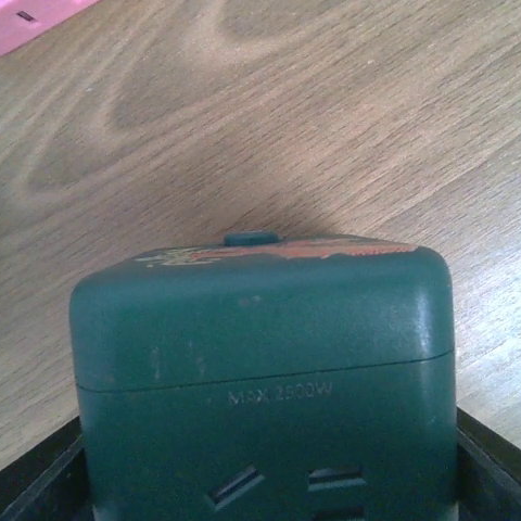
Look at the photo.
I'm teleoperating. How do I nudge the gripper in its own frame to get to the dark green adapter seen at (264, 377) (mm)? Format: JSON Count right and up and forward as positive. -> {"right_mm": -1, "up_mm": 30, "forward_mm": -22}
